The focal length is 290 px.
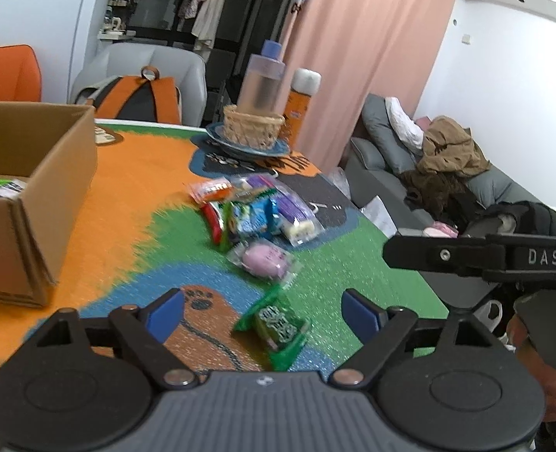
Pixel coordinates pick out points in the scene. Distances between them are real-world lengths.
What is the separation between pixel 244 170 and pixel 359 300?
1.254 ft

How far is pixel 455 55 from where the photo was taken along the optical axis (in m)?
1.95

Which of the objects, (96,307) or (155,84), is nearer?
(96,307)

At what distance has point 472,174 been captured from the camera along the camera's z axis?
1.75 meters

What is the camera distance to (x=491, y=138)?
1.82 m

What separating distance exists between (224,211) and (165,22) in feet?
10.83

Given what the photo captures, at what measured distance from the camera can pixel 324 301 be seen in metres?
0.27

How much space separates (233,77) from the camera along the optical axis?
1.76 m

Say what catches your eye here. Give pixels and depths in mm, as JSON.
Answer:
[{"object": "cardboard box", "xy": [26, 198], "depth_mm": 117}, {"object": "green snack packet", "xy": [277, 324], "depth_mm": 197}]

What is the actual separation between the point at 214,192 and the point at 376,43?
78.73 inches

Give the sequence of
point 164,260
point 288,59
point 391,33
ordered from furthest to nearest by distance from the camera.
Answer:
1. point 391,33
2. point 288,59
3. point 164,260

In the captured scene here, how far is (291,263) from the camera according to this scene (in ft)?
0.91

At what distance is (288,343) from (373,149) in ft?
6.78

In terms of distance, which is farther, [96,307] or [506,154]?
[506,154]

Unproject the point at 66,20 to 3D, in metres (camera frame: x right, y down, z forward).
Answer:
(-0.781, -0.776, 0.649)

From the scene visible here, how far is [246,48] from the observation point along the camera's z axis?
9.173 feet

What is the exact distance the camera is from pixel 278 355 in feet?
0.63

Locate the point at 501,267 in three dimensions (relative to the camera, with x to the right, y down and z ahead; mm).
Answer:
(98, 18, 98)
